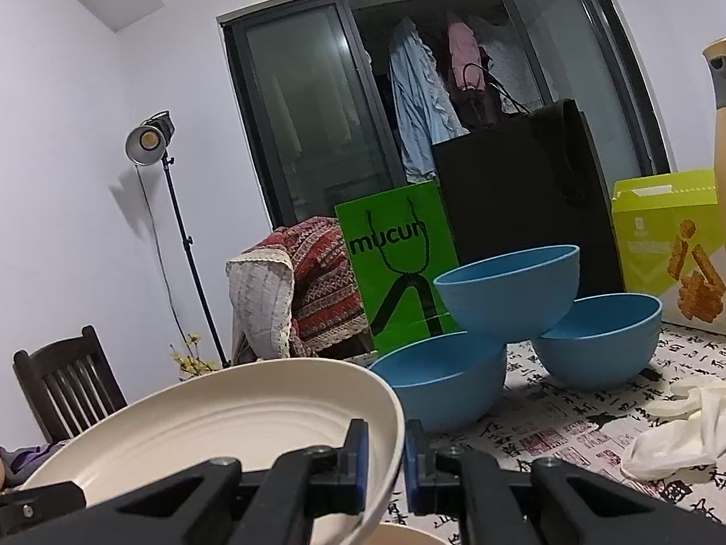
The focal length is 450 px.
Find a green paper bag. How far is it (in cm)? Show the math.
Pixel: (397, 234)
Edges: (356, 280), (455, 252)
Apparent size = √((455 - 356)² + (280 - 252)²) = 103 px
Real size ≈ 17.3 cm
Distance from the camera = focal length · real size / apparent size = 450 · 17.3 / 103 = 75.6 cm
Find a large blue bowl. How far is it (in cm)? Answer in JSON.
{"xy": [606, 340], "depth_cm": 37.0}
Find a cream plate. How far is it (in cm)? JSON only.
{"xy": [254, 412], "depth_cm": 21.1}
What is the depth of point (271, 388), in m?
0.218
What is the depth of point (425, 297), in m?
0.750
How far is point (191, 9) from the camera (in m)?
1.853
